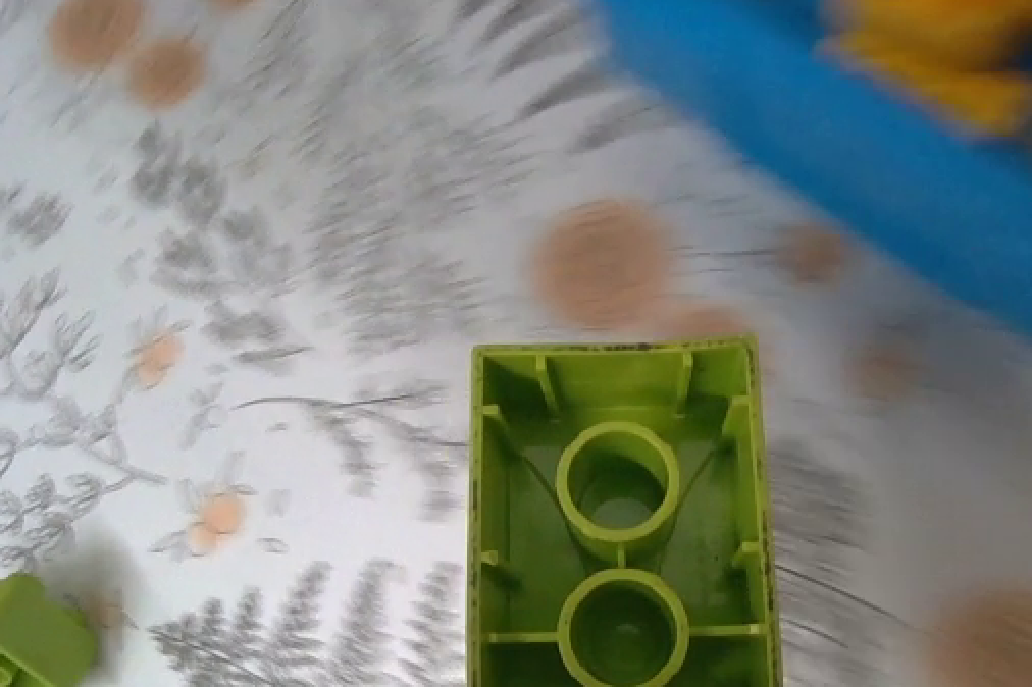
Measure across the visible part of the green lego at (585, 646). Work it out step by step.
True size ~ 3.0 cm
Edges: (470, 647), (778, 645)
Size in the image = sqrt((778 - 470)**2 + (647 - 645)**2) = 308 px
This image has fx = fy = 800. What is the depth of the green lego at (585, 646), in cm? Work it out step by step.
Depth = focal length * true size / size in the image = 800 * 3.0 / 308 = 7.8 cm
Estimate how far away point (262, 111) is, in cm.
25.9
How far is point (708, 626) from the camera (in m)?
0.080
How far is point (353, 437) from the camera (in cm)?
22.5
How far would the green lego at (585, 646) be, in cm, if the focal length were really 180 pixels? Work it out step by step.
Depth = focal length * true size / size in the image = 180 * 3.0 / 308 = 1.8 cm
